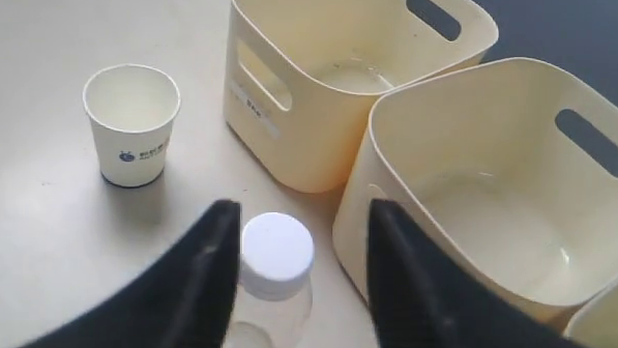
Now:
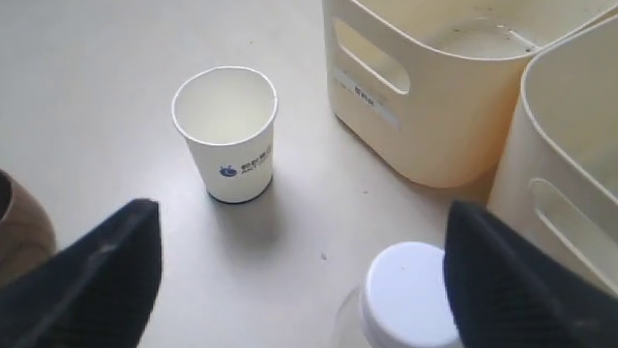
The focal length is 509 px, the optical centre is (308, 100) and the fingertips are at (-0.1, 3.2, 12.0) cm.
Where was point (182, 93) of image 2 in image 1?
[93, 82]
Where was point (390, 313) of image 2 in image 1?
[259, 259]
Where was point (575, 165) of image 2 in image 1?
[403, 185]
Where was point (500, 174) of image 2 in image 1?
[348, 186]
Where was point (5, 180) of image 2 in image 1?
out of view
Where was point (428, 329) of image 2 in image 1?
[286, 269]
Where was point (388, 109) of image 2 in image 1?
[272, 121]
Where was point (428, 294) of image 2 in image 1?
[287, 248]
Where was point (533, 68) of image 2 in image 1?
[380, 105]
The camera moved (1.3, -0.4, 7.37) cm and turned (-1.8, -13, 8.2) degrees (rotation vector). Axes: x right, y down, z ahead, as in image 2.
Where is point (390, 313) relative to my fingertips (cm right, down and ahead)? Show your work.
Match in image 1: (259, 259)
Lens distortion: small
Corrected for the turn = (259, 259) rotated by (1.8, 13, -8.2) degrees = (397, 240)
Disparity in y = 240 - 313 = -73 px
Pixels from centre = 240 - 100 = 140 px
Depth = (focal length · move down - pixels from centre · move ahead) / disparity = (509 · (-0.4) - 140 · 7.37) / (-73) = (-203.6 - 1031.8) / (-73) = -1235.4 / (-73) = 16.9 cm
Right of the camera = (x - centre x) · depth / focal length = (390 - 308) · 16.9 / 509 = 2.7 cm
Down from the camera = (y - centre y) · depth / focal length = (313 - 100) · 16.9 / 509 = 7.1 cm
From the fingertips = (right, down, depth) - fingertips = (2.7, 7.1, 16.9) - (-0.1, 3.2, 12.0) = (2.8, 3.9, 4.9) cm
Between the fingers? no
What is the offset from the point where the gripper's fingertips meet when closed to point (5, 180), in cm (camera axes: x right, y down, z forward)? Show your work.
Match in image 1: out of view, so can't triangulate
Depth by eye ≈ 31.6 cm
Right of the camera ≈ -18.6 cm
Down from the camera ≈ 4.9 cm
From the fingertips = (right, down, depth) - fingertips = (-18.6, 4.9, 31.6) - (-0.1, 3.2, 12.0) = (-18.5, 1.7, 19.6) cm
Between the fingers? no
